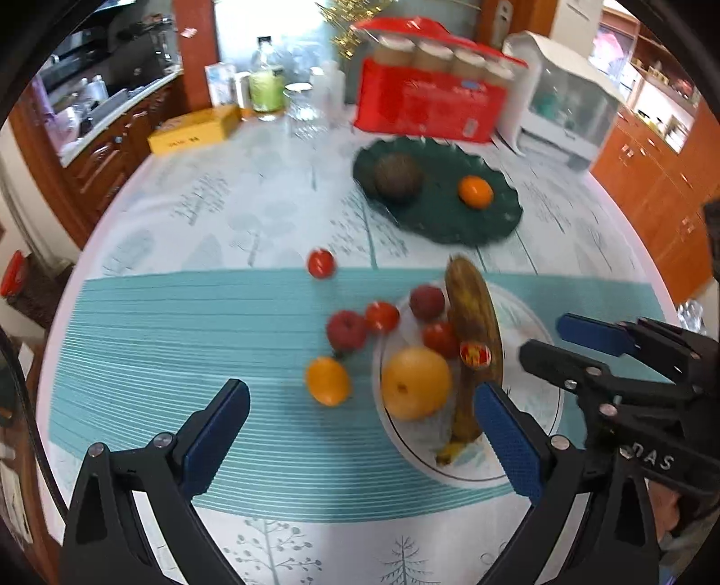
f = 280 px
<question>Which of the spot at pixel (240, 254) and the spot at pixel (474, 295) is at the front, depth-wise?</question>
<answer>spot at pixel (474, 295)</answer>
<question>Estimate the distance between the camera and the spot at pixel (214, 101). Report lengths in m. Leave out the unit.</question>
<answer>0.437</answer>
<question>The spot at pixel (407, 310) and the spot at pixel (214, 101): distance (m)? Leave out the unit.</question>
<answer>0.624</answer>
<question>Please tell me whether the spot at pixel (407, 310) or the spot at pixel (457, 327) is farther from the camera.</question>
<answer>spot at pixel (407, 310)</answer>
<question>The spot at pixel (353, 154) is how far from the camera (m)? Leave out the unit.</question>
<answer>0.392</answer>
